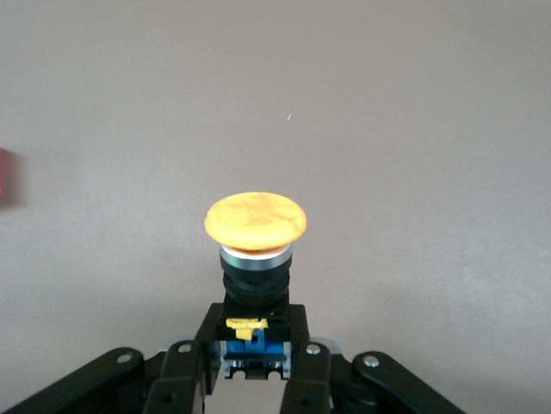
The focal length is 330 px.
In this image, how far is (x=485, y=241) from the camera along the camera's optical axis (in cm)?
26.6

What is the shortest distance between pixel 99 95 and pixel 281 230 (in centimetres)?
33.8

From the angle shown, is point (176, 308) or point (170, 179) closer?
point (176, 308)

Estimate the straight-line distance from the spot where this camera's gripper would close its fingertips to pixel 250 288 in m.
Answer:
0.050

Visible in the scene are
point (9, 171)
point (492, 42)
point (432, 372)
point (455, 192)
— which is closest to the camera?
point (432, 372)

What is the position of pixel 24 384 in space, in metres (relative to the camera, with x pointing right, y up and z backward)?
(-0.229, -0.156, -0.299)

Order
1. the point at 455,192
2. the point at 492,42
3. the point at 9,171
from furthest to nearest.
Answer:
1. the point at 9,171
2. the point at 492,42
3. the point at 455,192

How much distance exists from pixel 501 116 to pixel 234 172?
0.239m

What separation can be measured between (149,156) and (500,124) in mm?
324

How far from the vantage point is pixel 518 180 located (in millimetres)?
272

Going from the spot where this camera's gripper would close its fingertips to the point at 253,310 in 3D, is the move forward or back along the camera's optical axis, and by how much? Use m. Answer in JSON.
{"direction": "back", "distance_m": 0.034}

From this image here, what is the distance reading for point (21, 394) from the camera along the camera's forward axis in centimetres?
29.7

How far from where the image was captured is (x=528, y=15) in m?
0.301

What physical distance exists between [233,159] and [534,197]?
25.7 cm

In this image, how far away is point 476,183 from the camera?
0.277 metres

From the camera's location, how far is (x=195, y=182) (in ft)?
1.043

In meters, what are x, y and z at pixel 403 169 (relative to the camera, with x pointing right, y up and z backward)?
(0.109, 0.036, -0.289)

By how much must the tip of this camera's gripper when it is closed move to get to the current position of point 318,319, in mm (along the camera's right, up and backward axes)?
(44, -26, -108)

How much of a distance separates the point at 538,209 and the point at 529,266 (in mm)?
48

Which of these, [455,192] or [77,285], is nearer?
[455,192]

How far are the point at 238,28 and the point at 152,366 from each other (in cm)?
34.0

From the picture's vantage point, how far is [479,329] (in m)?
0.252

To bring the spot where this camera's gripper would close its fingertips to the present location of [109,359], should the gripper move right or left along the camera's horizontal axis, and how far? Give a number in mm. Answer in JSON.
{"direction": "left", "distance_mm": 45}

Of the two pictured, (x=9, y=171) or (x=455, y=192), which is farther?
(x=9, y=171)

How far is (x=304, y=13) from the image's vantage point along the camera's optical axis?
13.36 inches

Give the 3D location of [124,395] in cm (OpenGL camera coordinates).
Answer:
(-4.8, -5.7, -10.3)

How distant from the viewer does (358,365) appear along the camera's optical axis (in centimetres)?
10.8
